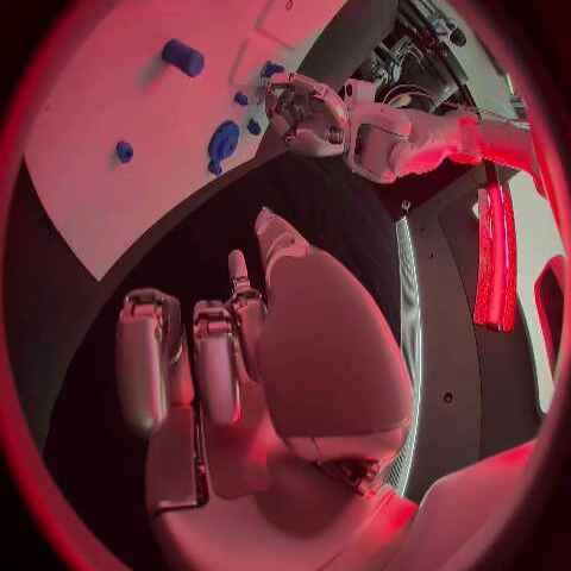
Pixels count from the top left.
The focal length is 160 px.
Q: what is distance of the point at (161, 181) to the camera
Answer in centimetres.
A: 15.8 cm from the camera.
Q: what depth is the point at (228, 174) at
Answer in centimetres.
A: Roughly 33.6 cm from the viewpoint.
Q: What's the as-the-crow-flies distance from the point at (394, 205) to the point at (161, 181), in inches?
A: It's about 116.7 in.
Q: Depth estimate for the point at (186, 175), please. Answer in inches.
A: The point at (186, 175) sits about 7.8 in away.
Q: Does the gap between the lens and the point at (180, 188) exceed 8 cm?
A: Yep.
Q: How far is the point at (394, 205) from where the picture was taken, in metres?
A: Depth: 2.124 m.
